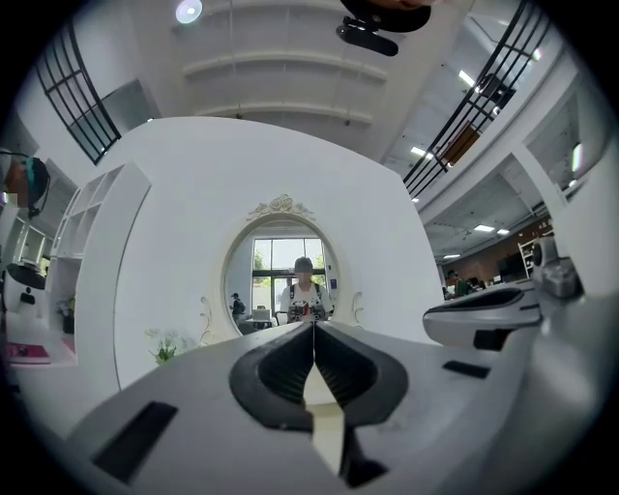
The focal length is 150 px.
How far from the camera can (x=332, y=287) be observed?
1.850ft

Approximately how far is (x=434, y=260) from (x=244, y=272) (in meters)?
1.064

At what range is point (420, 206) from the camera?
2399 millimetres

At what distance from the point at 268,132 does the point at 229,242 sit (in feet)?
3.081

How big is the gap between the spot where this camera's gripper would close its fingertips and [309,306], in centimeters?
46.9

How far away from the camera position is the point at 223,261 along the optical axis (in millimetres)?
512

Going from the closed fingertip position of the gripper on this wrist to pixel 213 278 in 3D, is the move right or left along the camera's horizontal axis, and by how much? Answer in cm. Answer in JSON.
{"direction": "left", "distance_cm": 37.8}

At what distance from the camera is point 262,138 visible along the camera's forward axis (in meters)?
0.876

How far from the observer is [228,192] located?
664 millimetres

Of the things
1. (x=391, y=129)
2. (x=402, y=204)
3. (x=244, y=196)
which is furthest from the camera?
(x=391, y=129)

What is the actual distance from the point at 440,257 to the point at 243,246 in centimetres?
611.2

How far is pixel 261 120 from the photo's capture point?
327.2cm

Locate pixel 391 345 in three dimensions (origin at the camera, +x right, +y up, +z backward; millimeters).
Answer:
(42, -52, -63)

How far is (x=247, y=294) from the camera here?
0.533 meters

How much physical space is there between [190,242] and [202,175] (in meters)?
0.437

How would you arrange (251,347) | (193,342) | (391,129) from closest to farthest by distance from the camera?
(251,347) < (193,342) < (391,129)

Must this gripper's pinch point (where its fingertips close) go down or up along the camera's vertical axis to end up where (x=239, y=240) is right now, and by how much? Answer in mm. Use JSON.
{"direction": "up", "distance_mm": 88}

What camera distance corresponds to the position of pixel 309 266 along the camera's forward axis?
60.5 cm

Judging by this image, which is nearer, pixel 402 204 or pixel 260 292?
pixel 260 292

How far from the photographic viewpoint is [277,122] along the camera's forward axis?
339.4cm

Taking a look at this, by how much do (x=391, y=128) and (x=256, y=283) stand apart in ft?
15.378

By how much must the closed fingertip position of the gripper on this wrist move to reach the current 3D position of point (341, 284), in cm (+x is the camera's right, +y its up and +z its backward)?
(10.8, -8.6, -43.1)

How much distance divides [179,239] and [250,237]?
368mm

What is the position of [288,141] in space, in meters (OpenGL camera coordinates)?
(-0.162, 0.760, -0.894)

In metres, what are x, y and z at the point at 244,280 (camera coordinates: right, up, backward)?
(-0.271, -0.132, -0.550)

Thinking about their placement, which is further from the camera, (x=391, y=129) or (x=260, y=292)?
(x=391, y=129)

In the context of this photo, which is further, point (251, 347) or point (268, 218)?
point (268, 218)
